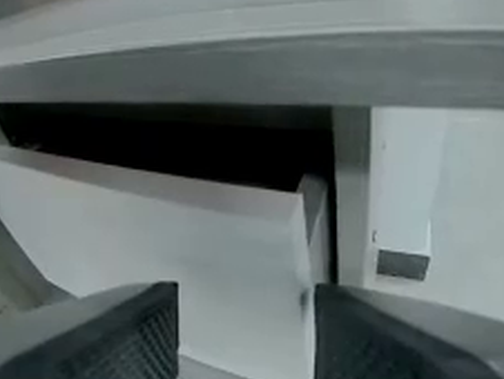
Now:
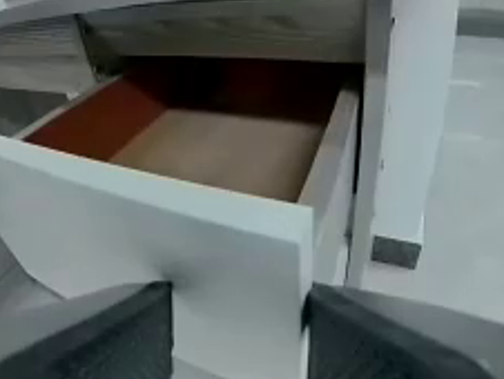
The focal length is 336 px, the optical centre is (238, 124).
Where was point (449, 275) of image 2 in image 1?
[458, 280]
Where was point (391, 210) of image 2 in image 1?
[395, 223]
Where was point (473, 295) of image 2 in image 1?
[487, 303]
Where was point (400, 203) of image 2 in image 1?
[404, 216]
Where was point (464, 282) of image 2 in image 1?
[477, 289]
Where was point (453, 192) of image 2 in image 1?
[459, 191]
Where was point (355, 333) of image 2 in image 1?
on the gripper
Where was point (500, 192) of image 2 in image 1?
out of view
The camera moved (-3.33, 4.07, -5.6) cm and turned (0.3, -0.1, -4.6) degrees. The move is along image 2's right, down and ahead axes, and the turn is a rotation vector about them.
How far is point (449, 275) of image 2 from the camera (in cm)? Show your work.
Same point in image 1: (458, 280)
Lens distortion: too large to triangulate
Depth by eye ~ 70.5 cm
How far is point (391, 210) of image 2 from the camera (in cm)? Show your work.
Same point in image 1: (395, 223)
Lens distortion: too large to triangulate
Depth by eye ~ 69.8 cm
